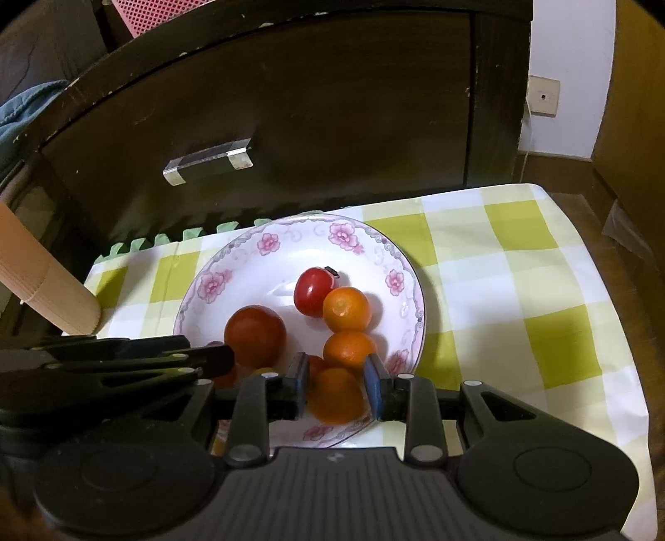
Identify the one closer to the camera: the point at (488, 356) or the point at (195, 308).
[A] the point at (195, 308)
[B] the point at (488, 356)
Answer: B
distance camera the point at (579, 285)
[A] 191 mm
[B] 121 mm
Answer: A
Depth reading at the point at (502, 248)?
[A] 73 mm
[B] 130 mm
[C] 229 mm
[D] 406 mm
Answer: C
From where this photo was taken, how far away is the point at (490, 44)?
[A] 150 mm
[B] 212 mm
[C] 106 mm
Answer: A
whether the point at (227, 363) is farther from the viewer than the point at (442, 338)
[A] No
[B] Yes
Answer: A
